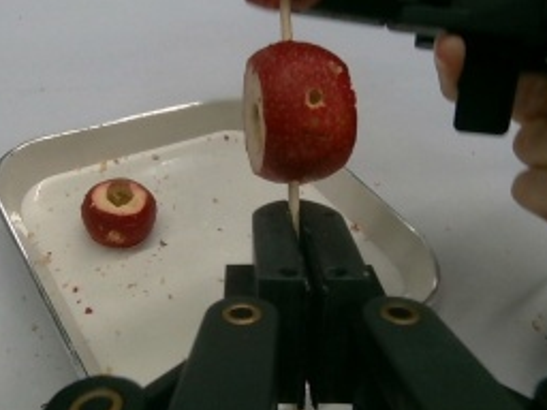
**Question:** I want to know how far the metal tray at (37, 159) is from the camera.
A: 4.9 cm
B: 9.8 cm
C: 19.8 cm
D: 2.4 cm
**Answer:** C

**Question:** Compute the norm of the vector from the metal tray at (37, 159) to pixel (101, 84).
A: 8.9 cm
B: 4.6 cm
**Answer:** A

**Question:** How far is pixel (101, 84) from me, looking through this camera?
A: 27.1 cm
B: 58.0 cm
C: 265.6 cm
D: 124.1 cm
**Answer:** A

